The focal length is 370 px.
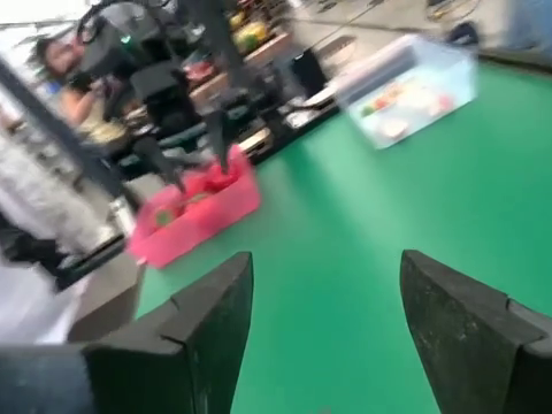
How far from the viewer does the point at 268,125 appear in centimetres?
82.4

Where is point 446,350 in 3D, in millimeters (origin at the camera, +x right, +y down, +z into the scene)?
(37, 31, 79)

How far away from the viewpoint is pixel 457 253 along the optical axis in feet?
1.233

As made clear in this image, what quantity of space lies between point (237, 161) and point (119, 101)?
0.964 ft

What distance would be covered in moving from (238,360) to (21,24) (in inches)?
198.07

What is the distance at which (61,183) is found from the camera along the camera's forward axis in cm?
362.0

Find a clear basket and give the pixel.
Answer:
(432, 62)

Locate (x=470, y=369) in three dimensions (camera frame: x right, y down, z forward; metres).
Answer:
(0.038, 0.031, 0.071)

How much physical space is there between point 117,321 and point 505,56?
106.40 inches

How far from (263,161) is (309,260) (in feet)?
1.245

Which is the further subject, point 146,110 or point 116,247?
point 116,247

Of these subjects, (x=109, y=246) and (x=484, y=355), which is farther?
(x=109, y=246)

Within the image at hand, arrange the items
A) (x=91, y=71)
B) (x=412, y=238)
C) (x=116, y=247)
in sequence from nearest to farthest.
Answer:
(x=412, y=238) < (x=91, y=71) < (x=116, y=247)

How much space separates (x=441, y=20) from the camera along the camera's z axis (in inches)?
147.88

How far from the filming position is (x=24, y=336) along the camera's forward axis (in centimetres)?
261.3

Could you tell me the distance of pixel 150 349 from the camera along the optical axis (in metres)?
0.058

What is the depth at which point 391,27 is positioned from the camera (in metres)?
4.326

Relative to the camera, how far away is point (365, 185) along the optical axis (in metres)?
0.552
